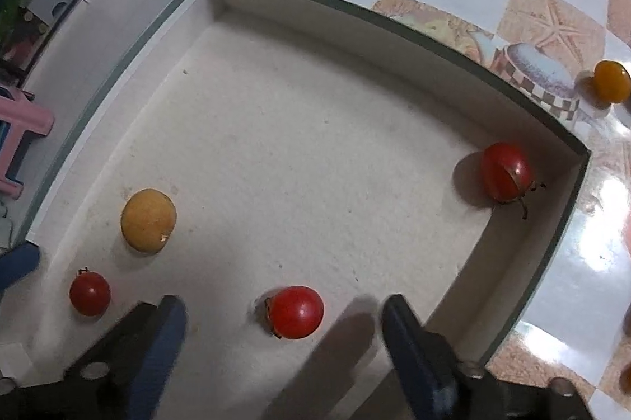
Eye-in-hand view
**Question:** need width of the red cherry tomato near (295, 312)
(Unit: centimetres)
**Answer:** 2.1cm

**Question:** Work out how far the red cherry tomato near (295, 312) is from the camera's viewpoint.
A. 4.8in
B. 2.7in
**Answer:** A. 4.8in

